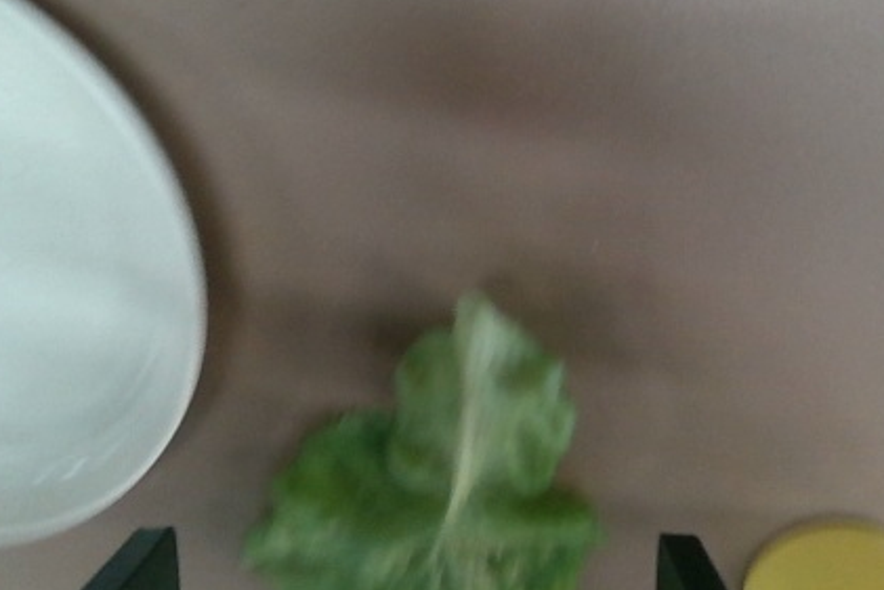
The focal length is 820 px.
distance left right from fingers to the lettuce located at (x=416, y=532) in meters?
0.010 left
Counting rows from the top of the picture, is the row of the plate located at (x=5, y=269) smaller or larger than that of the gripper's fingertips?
smaller
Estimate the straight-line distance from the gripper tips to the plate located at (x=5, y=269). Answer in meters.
0.184
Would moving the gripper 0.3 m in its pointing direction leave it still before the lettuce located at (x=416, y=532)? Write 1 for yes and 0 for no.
0
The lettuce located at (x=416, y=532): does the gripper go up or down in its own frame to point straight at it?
down
